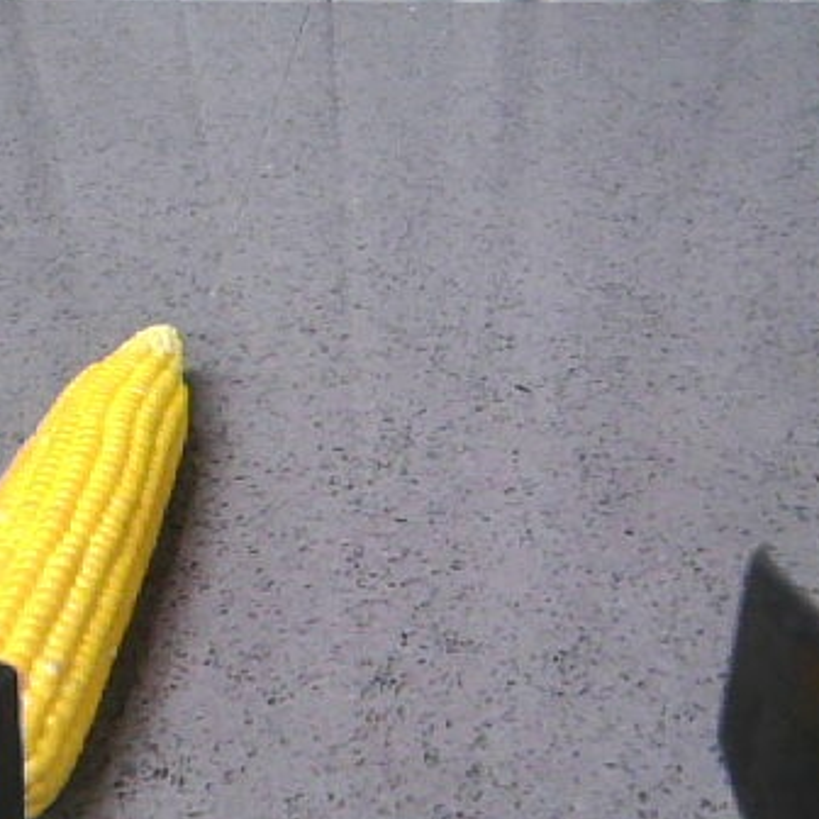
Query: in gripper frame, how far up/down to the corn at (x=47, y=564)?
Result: Down by 85 mm.
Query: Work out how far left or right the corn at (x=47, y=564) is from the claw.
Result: Left by 80 mm.
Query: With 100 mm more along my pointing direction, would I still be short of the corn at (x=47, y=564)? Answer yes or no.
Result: Yes.
